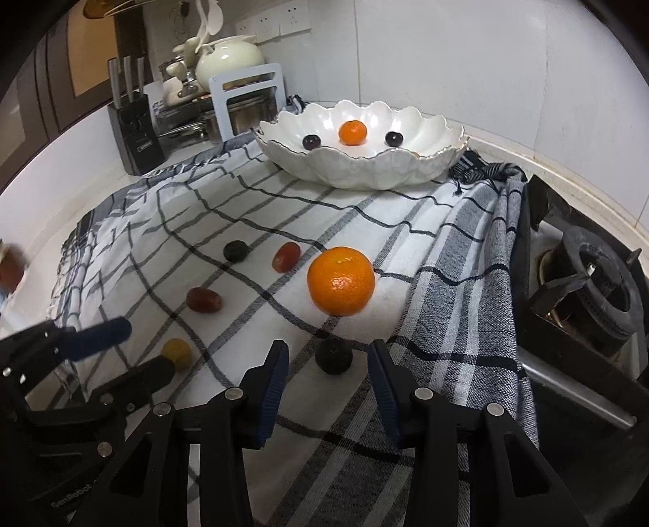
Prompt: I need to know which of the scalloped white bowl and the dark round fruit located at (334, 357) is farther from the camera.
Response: the scalloped white bowl

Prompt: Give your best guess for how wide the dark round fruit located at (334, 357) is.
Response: 2.2 centimetres

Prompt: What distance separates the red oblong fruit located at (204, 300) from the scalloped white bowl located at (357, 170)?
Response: 17.2 centimetres

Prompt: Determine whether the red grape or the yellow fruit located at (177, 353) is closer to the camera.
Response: the yellow fruit

